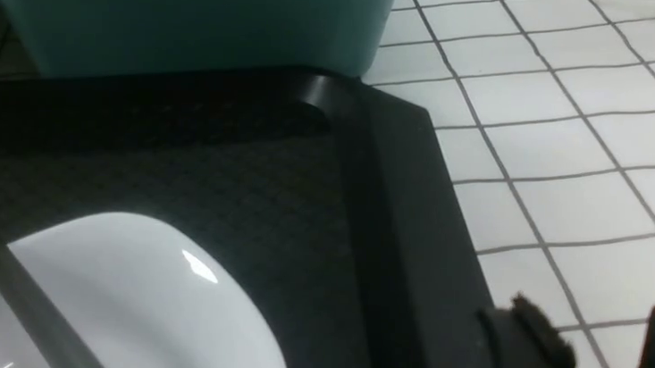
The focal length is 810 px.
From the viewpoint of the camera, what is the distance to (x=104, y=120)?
0.386 metres

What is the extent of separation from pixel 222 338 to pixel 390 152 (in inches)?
4.36

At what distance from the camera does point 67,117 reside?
1.272ft

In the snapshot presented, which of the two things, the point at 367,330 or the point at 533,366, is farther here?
the point at 367,330

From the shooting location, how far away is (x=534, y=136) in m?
0.378

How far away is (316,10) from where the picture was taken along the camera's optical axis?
0.372 metres

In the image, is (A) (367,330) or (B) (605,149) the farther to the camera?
(B) (605,149)

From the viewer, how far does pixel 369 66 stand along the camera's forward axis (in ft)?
1.375

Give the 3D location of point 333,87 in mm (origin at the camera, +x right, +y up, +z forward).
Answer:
(3, 46, 385)

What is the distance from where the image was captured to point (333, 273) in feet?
1.020

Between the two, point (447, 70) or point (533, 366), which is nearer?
point (533, 366)

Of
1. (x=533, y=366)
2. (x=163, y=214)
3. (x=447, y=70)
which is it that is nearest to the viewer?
(x=533, y=366)

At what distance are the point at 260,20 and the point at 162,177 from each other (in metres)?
0.087

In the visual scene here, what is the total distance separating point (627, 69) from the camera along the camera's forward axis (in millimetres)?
415

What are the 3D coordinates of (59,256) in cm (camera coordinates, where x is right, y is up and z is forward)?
(-9.3, -2.5, 27.7)

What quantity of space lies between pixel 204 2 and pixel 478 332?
0.637 feet

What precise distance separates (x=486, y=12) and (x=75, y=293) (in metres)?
0.290

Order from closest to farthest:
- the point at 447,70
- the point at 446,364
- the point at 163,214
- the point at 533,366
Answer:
the point at 533,366, the point at 446,364, the point at 163,214, the point at 447,70

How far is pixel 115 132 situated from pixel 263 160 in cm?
7.5

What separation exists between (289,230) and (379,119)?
2.43 inches

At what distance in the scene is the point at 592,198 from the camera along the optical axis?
0.346 meters

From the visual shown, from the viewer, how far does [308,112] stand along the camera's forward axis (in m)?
0.388

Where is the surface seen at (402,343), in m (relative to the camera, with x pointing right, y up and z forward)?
(0.024, -0.051, 0.265)
